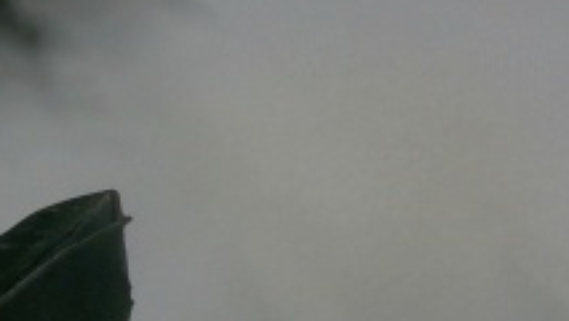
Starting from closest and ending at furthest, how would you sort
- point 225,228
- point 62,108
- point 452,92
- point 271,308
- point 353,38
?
point 271,308
point 225,228
point 452,92
point 62,108
point 353,38

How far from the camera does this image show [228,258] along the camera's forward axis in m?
0.22

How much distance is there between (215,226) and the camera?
235 mm

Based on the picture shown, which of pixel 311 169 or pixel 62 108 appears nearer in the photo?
pixel 311 169

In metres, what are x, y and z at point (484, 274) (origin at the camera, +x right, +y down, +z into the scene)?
(0.073, 0.041, 0.203)

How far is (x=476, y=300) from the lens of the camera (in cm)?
19.6

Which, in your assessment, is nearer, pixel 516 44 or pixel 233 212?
pixel 233 212

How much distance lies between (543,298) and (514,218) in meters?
0.04

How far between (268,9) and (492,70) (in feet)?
0.46

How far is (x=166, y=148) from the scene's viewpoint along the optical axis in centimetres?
27.3

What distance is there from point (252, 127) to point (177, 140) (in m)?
0.04

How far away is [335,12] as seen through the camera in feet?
1.15

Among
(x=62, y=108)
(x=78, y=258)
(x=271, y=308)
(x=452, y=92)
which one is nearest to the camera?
(x=78, y=258)

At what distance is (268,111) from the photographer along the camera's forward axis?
0.28m

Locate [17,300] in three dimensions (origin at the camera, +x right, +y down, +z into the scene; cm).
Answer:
(-2.8, 1.5, 6.5)

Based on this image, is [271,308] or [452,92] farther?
[452,92]

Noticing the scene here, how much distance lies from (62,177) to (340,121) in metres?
0.13

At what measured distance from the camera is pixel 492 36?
1.031ft

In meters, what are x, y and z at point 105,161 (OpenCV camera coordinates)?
(-0.079, 0.001, 0.270)

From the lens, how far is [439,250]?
21.4 centimetres

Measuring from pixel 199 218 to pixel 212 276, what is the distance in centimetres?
3.0

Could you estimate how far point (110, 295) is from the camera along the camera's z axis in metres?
0.08
